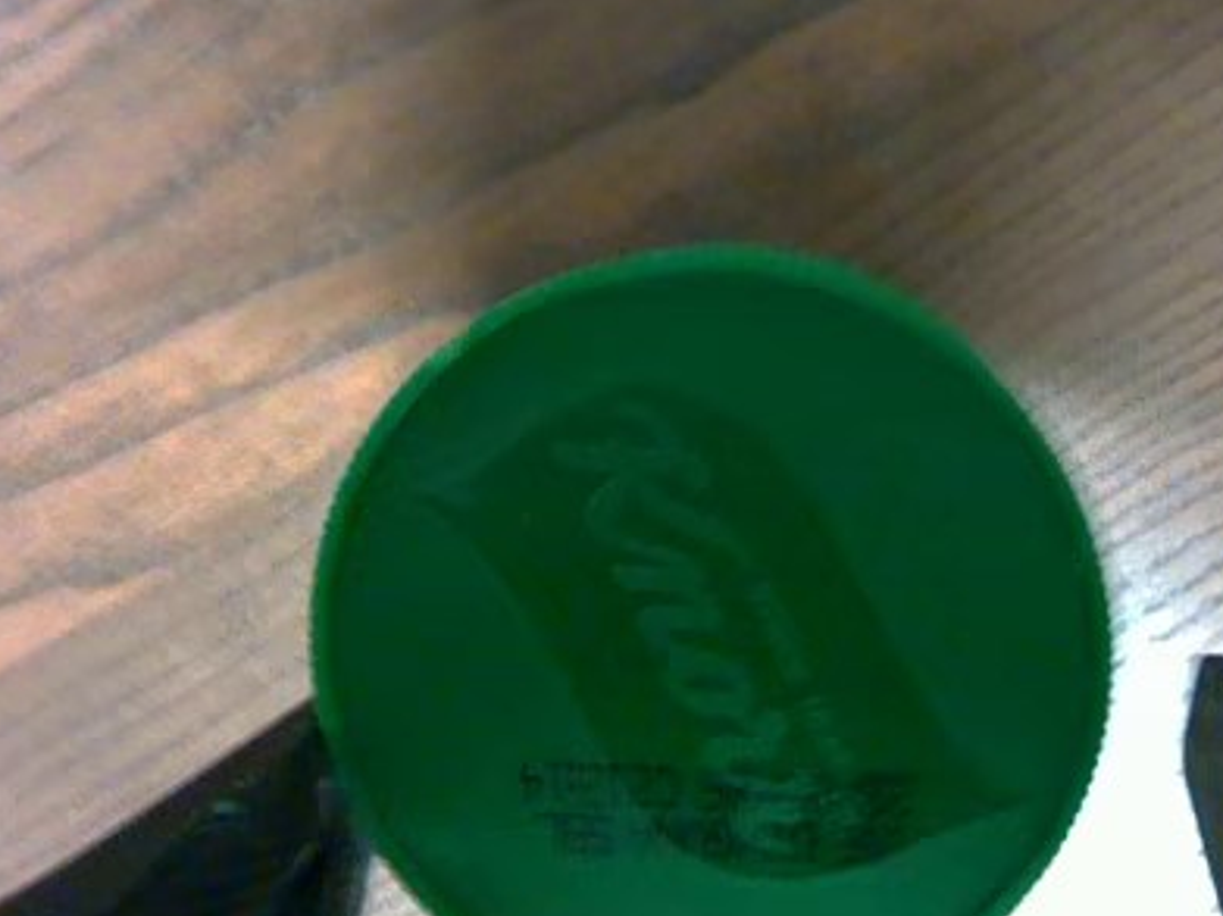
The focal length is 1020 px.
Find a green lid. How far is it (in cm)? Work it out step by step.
Position in the image: (711, 629)
Edges: (314, 604), (1102, 604)
Size in pixels = 1102 − 314 = 788 px
True size ≈ 6.2 cm
Depth = focal length × true size / size in pixels = 1020 × 6.2 / 788 = 8.0 cm
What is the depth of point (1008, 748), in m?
0.079
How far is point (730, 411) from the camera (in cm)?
7.6
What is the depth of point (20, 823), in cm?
17.9
